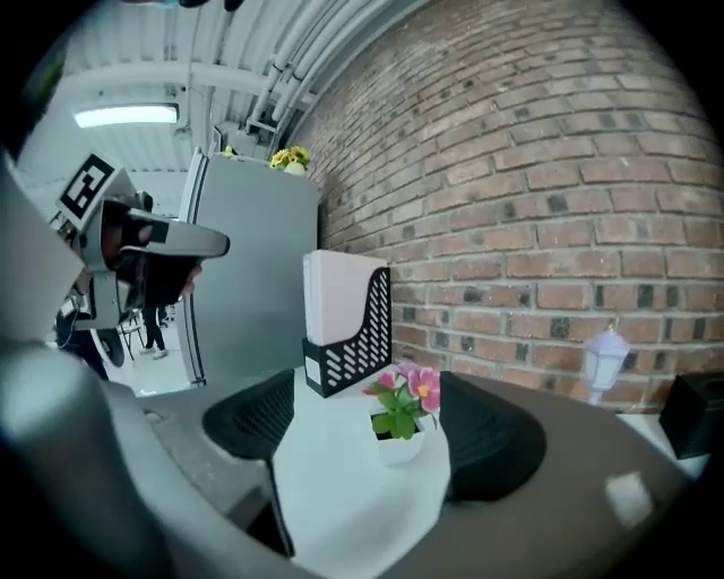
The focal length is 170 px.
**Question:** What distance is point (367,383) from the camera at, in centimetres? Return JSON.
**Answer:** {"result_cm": 40.6}

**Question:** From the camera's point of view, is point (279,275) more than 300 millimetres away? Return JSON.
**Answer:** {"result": true}

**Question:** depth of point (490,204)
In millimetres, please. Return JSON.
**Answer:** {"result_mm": 301}

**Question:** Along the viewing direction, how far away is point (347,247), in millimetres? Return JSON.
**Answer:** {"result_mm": 690}

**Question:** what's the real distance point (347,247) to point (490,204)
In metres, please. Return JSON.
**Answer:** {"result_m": 0.517}

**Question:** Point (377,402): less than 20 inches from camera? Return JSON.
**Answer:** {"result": true}

